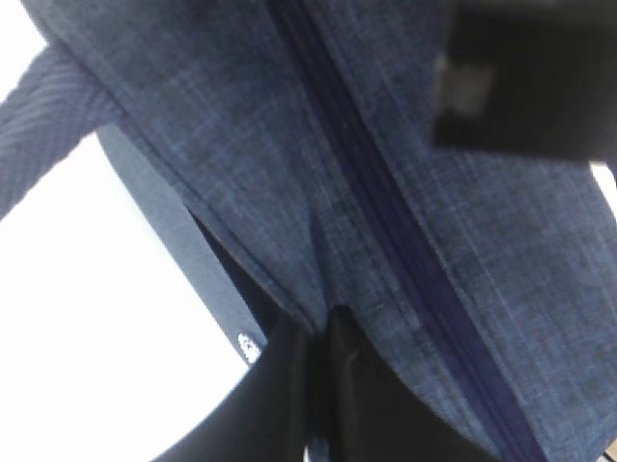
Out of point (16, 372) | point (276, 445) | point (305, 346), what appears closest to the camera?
point (276, 445)

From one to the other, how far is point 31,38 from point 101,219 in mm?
106

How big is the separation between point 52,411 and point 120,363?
0.043 meters

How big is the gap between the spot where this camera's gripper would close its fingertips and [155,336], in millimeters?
181

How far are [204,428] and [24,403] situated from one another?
24.6 cm

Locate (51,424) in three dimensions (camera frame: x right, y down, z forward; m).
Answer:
(-0.140, 0.114, 0.261)

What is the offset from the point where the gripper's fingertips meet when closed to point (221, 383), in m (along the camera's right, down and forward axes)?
(-0.053, 0.067, 0.159)

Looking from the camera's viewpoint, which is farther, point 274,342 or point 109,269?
point 109,269

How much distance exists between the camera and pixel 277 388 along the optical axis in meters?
0.080

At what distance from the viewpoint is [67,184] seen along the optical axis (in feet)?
0.869

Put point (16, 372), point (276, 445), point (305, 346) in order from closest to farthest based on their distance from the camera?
point (276, 445)
point (305, 346)
point (16, 372)

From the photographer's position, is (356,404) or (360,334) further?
(360,334)

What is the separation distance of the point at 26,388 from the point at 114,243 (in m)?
0.090

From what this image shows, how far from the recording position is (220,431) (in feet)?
0.222

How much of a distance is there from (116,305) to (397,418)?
9.18 inches

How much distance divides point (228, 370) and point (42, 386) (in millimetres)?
100

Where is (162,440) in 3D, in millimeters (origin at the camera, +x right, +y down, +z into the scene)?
(-83, 128, 273)

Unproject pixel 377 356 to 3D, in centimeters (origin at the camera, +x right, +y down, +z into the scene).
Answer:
(1.3, 2.7, 9.2)

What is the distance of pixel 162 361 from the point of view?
0.273m

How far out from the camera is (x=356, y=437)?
0.217 feet

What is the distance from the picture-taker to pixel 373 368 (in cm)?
8.7

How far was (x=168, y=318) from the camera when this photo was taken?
274 mm

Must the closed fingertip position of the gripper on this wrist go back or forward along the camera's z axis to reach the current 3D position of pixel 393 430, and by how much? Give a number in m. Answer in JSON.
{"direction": "back", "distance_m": 0.053}

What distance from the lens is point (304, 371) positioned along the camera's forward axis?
0.292 feet

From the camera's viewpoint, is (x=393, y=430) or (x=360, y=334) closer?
(x=393, y=430)

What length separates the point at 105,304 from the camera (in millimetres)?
268
